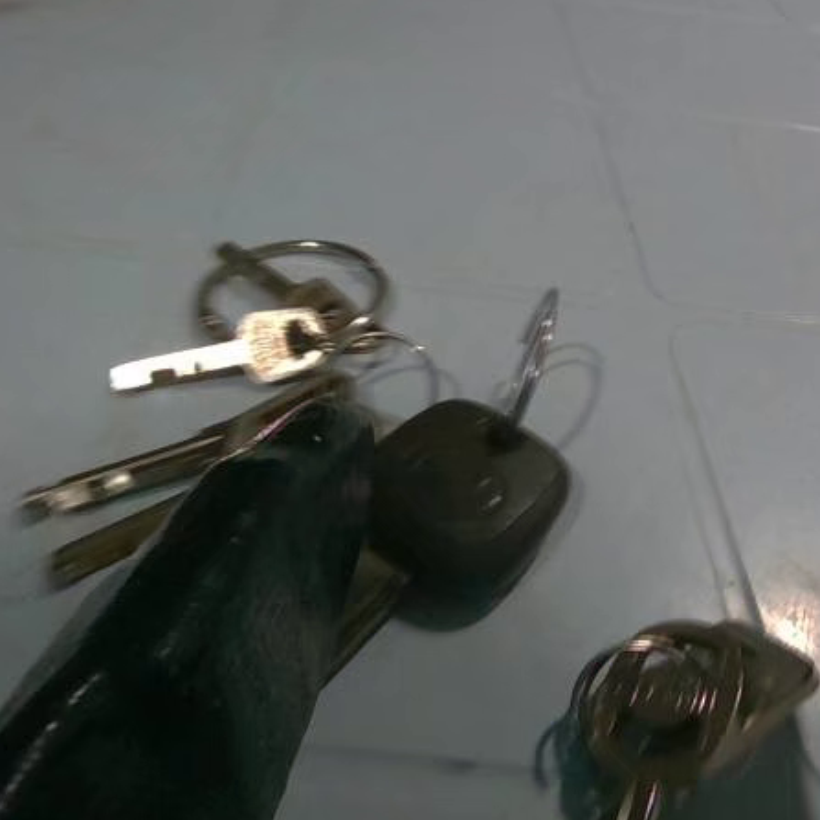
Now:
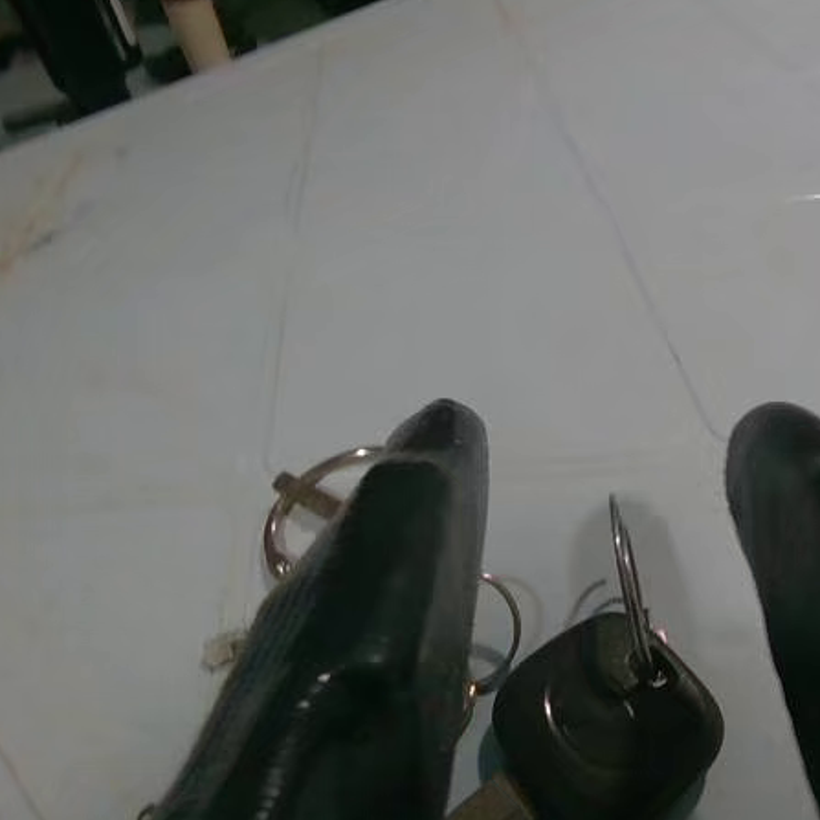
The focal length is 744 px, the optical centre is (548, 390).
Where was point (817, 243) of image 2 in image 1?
[783, 163]
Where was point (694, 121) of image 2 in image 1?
[690, 44]
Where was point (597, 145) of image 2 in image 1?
[592, 44]
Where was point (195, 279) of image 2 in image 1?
[163, 73]
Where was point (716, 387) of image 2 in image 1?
[663, 257]
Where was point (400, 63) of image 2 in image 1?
out of view
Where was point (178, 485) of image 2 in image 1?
[115, 240]
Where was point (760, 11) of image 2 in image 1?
out of view
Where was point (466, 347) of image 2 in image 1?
[430, 181]
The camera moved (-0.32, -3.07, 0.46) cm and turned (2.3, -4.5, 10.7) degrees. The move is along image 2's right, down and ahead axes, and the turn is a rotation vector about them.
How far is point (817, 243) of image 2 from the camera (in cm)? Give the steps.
Match in image 1: (783, 163)
Lens distortion: small
Without the rotation = (783, 163) rotated by (-2.3, 4.5, -10.7) degrees = (801, 144)
Shift in y = 144 - 243 = -99 px
Pixels from centre = 144 - 390 = -246 px
Depth = (focal length * move down - pixels from centre * move ahead) / shift = (744 * (-3.07) - (-246) * 0.46) / (-99) = (-2284.08 - (-113.16)) / (-99) = -2170.92 / (-99) = 21.9 cm
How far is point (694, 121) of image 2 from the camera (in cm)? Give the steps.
Match in image 1: (690, 44)
Lens distortion: small
Without the rotation = (690, 44) rotated by (-2.3, 4.5, -10.7) degrees = (684, 49)
Shift in y = 49 - 121 = -72 px
Pixels from centre = 49 - 390 = -341 px
Depth = (focal length * move down - pixels from centre * move ahead) / shift = (744 * (-3.07) - (-341) * 0.46) / (-72) = (-2284.08 - (-156.86)) / (-72) = -2127.22 / (-72) = 29.5 cm
